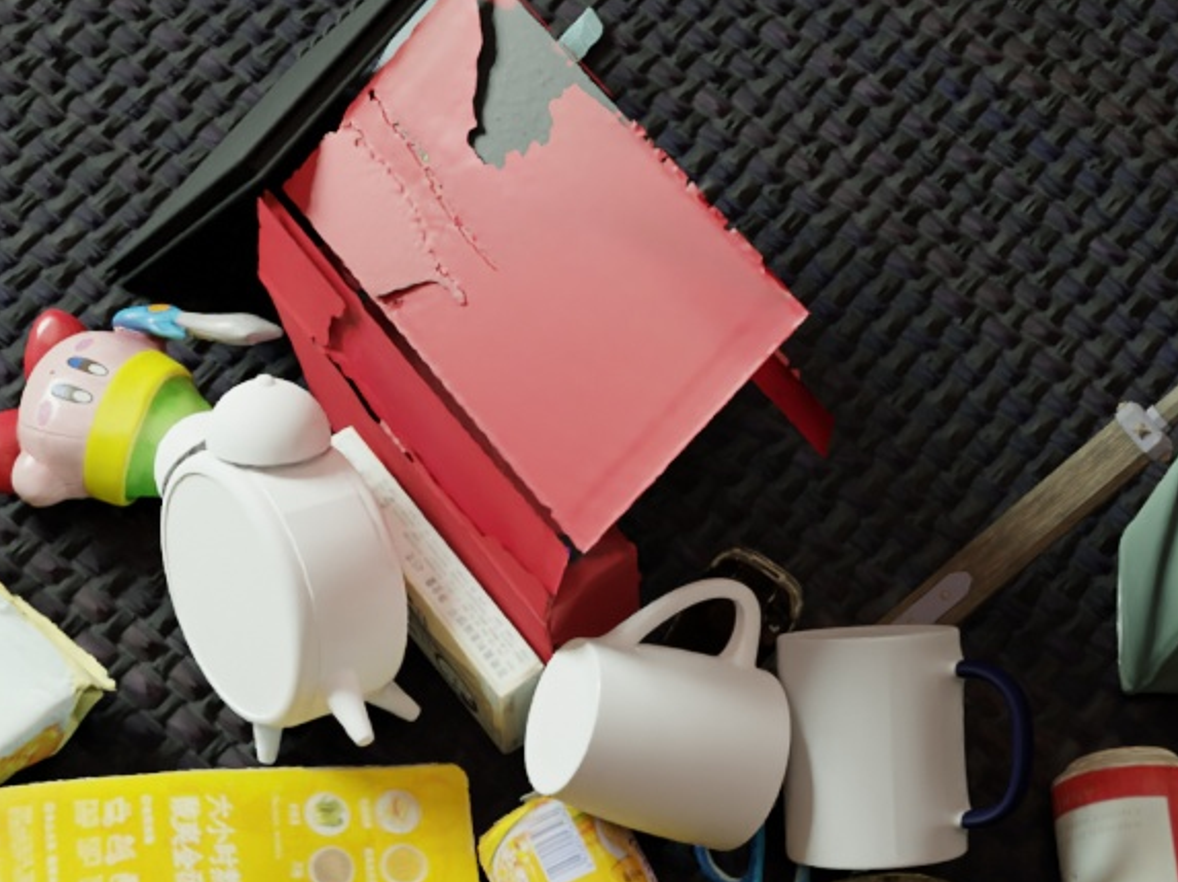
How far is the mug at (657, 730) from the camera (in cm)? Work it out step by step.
Endpoints: (702, 579), (701, 847)
True span ≈ 11.4 cm
Apparent span = √((702 - 701)² + (847 - 579)²) = 268 px
Focal length ≈ 1890 px
Distance from the camera = focal length × true span / apparent span = 1890 × 11.4 / 268 = 80.4 cm
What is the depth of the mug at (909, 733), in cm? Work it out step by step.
Endpoints: (790, 748), (1030, 748)
True span ≈ 10.3 cm
Apparent span = 1030 - 790 = 240 px
Distance from the camera = focal length × true span / apparent span = 1890 × 10.3 / 240 = 81.1 cm
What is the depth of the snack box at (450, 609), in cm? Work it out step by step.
Endpoints: (333, 435), (534, 690)
True span ≈ 15.0 cm
Apparent span = √((534 - 333)² + (690 - 435)²) = 325 px
Distance from the camera = focal length × true span / apparent span = 1890 × 15.0 / 325 = 87.2 cm
